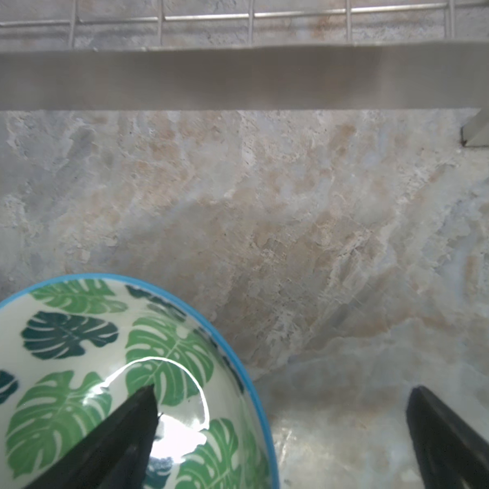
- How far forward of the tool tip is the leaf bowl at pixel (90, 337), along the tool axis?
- Close to 1.3 in.
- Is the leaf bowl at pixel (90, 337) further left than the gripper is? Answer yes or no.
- yes
